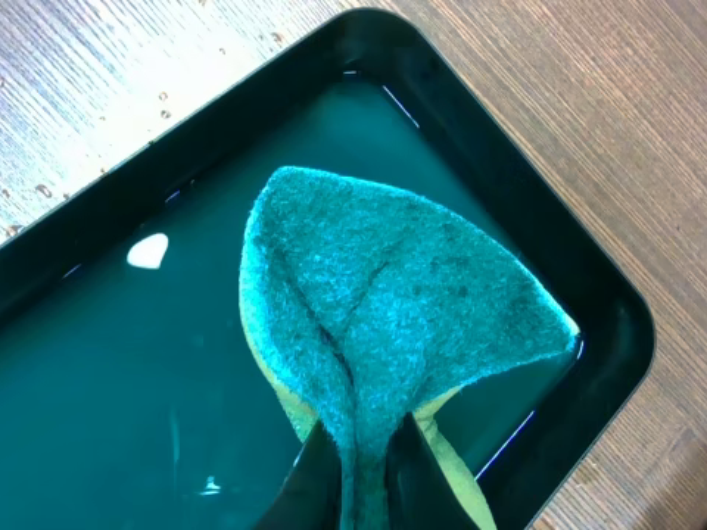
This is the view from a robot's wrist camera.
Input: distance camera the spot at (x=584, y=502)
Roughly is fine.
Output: 22 centimeters.
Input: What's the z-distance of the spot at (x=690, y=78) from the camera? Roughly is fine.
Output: 27 centimeters.
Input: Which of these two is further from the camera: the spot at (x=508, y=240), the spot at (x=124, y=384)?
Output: The spot at (x=508, y=240).
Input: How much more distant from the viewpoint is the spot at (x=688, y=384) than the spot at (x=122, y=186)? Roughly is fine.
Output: 7 centimeters.
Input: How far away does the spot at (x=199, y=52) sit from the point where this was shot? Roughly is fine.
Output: 21 centimeters.
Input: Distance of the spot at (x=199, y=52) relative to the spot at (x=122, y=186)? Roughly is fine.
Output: 8 centimeters.
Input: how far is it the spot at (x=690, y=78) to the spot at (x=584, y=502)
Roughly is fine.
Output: 24 centimeters.
